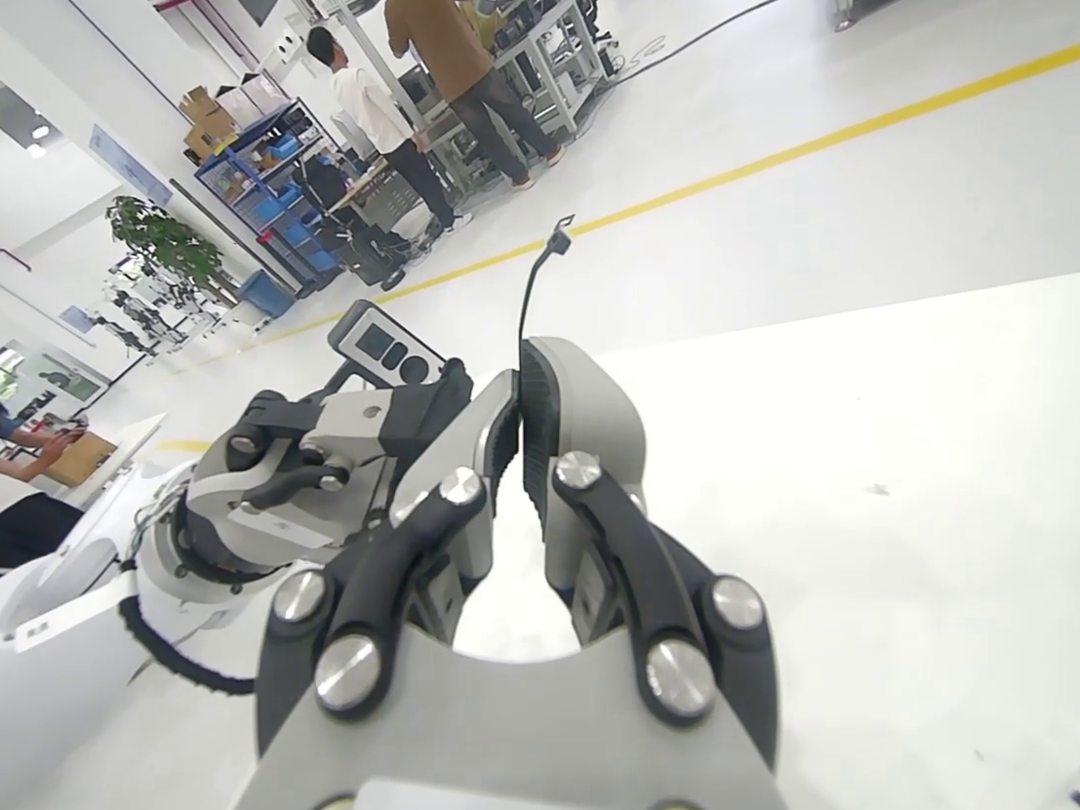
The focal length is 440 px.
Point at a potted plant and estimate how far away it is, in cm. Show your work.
Position in the image: (157, 236)
Opposite edges: (163, 268), (189, 226)
Size in the image = √((189 − 163)² + (268 − 226)²) = 49 px
Actual size ≈ 53.4 cm
Distance from the camera = focal length × actual size / size in the image = 440 × 53.4 / 49 = 479.5 cm
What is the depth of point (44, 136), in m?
5.000
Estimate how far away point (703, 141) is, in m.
2.290
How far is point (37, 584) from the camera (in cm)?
21.5
